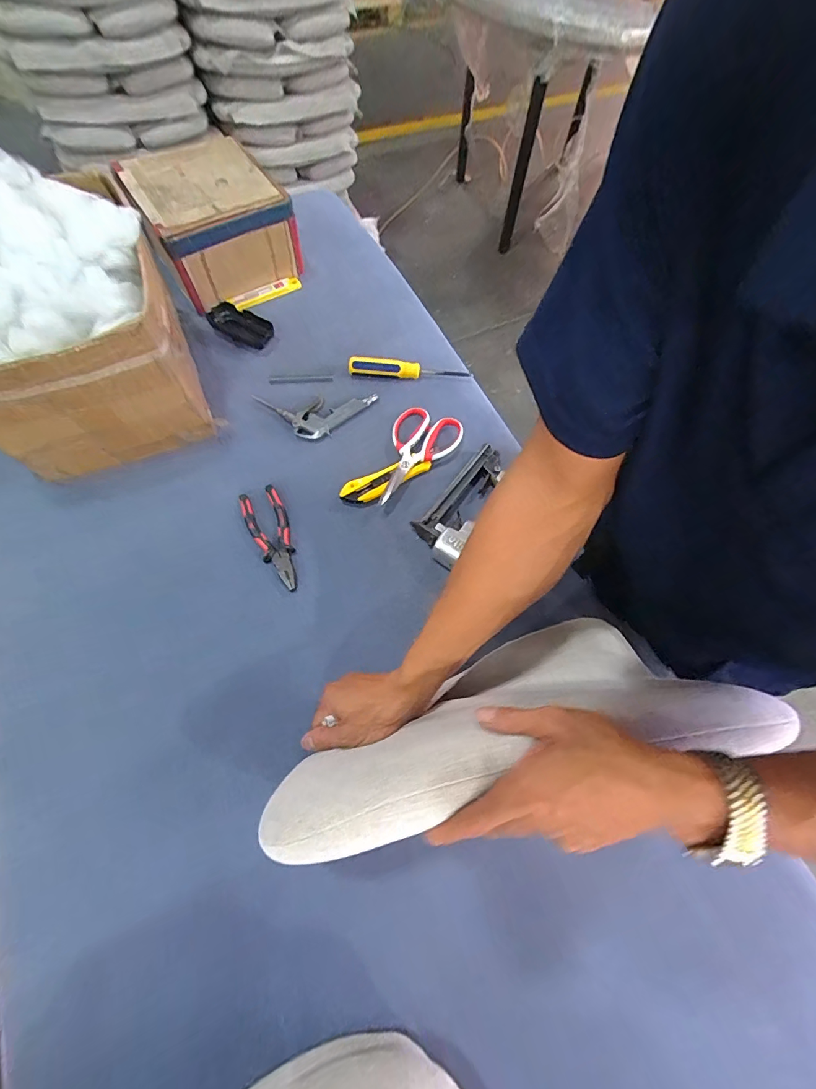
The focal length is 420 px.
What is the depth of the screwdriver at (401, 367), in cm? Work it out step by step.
Edges: (347, 365), (470, 374)
Physical span across the line of sight ≈ 19.7 cm
Span in pixels = √((470 − 347)² + (374 − 365)²) = 123 px
Distance = focal length × physical span ÷ span in pixels = 420 × 19.7 ÷ 123 = 67.3 cm
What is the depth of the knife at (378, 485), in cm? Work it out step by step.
Edges: (340, 499), (431, 464)
Physical span across the line of sight ≈ 13.9 cm
Span in pixels = √((431 − 340)² + (499 − 464)²) = 97 px
Distance = focal length × physical span ÷ span in pixels = 420 × 13.9 ÷ 97 = 60.2 cm
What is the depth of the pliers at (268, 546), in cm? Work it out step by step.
Edges: (265, 488), (297, 586)
Physical span across the line of sight ≈ 13.8 cm
Span in pixels = √((297 − 265)² + (586 − 488)²) = 103 px
Distance = focal length × physical span ÷ span in pixels = 420 × 13.8 ÷ 103 = 56.3 cm
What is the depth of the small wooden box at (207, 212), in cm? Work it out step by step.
Edges: (176, 146), (269, 300)
Physical span across the line of sight ≈ 30.0 cm
Span in pixels = √((269 − 176)² + (300 − 146)²) = 180 px
Distance = focal length × physical span ÷ span in pixels = 420 × 30.0 ÷ 180 = 70.0 cm
